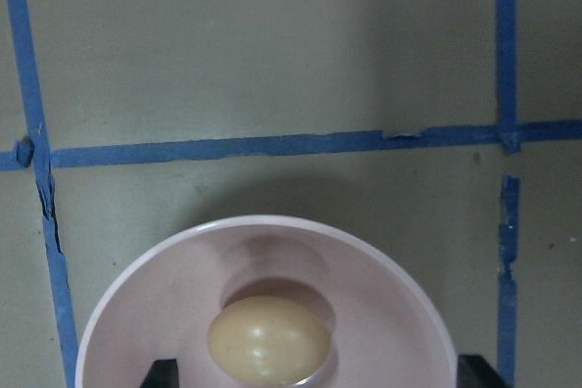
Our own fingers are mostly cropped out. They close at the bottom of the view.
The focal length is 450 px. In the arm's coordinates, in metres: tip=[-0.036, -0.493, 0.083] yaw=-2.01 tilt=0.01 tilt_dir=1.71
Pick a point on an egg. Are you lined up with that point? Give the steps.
Egg: pixel (267, 342)
Spot straight below the gripper: (307, 318)
Offset right in the picture ≈ -0.018 m
Offset up in the picture ≈ -0.009 m
Picture right, in the arm's axes = (cos(yaw), sin(yaw)) = (cos(-2.01), sin(-2.01)) = (-0.425, -0.905)
Picture up, in the arm's axes = (-sin(yaw), cos(yaw)) = (0.905, -0.425)
Move = offset right × picture right + offset up × picture up = -0.018 × (-0.425, -0.905) + (-0.009) × (0.905, -0.425) = (0.000, 0.020) m
New position = tip + move = (-0.036, -0.493) + (0.000, 0.020) = (-0.036, -0.473) m
Length of the move = √(0.000² + 0.020²) = 0.02000 m
Lined up (within 0.02 m)? 0.02000 ≥ 0.02, so no
